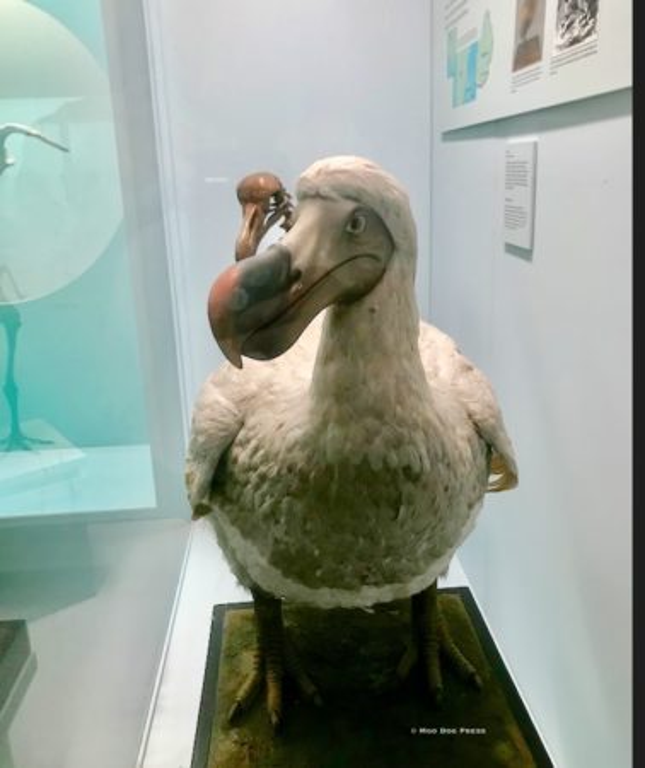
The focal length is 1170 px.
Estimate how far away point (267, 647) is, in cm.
207.5
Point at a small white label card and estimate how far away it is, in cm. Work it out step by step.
Pixel: (519, 192)
Edges: (517, 246), (521, 140)
Size in pixels = √((521 - 517)² + (246 - 140)²) = 106 px
Actual size ≈ 17.2 cm
Distance = focal length · actual size / size in pixels = 1170 · 17.2 / 106 = 189.8 cm
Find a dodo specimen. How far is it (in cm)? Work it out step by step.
Pixel: (340, 422)
Edges: (314, 698), (330, 161)
Size in pixels = √((330 - 314)² + (698 - 161)²) = 537 px
Actual size ≈ 75.6 cm
Distance = focal length · actual size / size in pixels = 1170 · 75.6 / 537 = 164.7 cm
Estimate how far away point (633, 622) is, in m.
1.641
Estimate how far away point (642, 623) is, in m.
1.618
